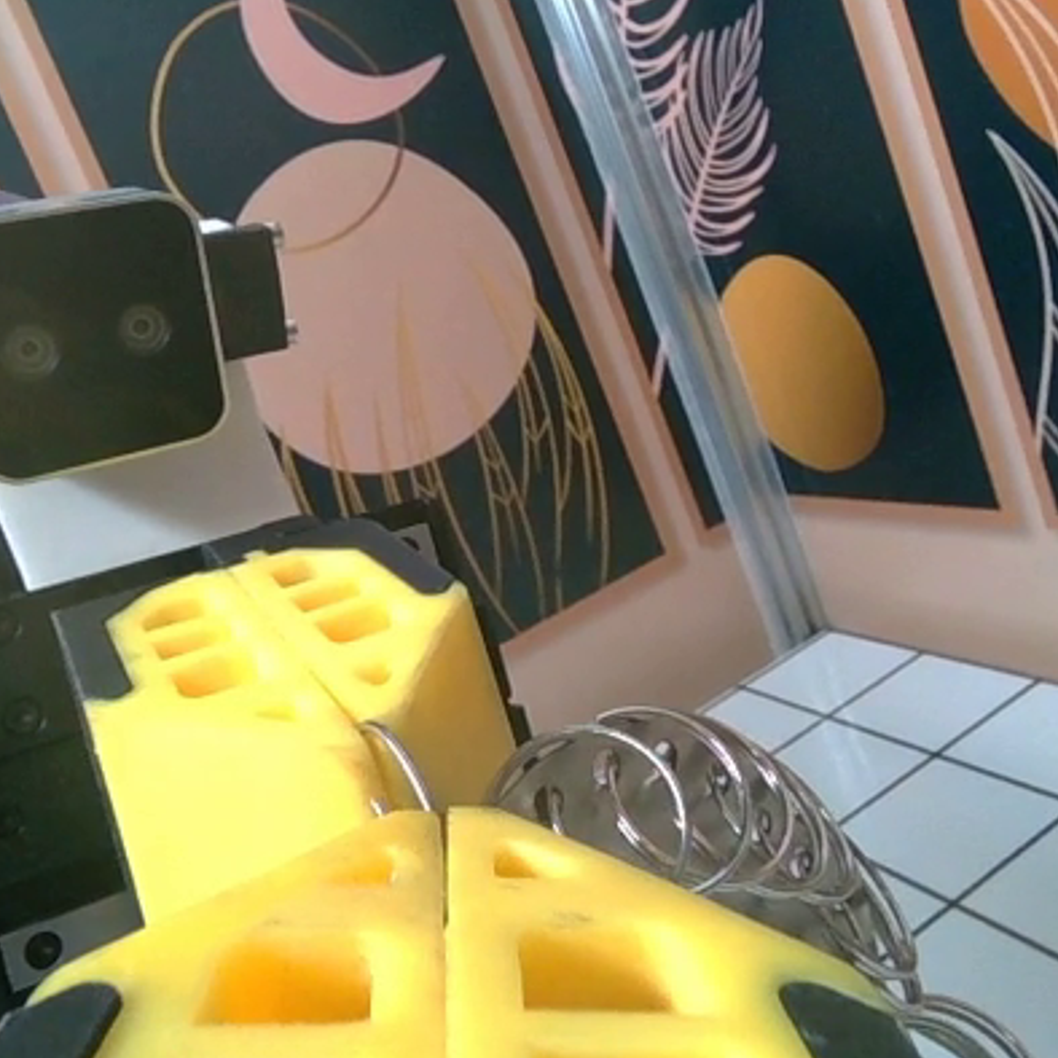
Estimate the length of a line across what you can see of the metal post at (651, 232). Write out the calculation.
True size ≈ 5.2 cm
Opposite edges: (626, 242), (687, 220)
Size in pixels = sqrt((687 - 626)^2 + (242 - 220)^2) = 65 px
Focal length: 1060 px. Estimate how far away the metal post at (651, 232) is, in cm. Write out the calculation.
Distance = focal length * true size / size in pixels = 1060 * 5.2 / 65 = 84.8 cm
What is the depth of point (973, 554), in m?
0.748
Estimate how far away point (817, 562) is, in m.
0.912
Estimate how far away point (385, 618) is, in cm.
13.7
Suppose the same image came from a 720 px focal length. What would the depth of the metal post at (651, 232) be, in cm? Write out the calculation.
Distance = focal length * true size / size in pixels = 720 * 5.2 / 65 = 57.6 cm
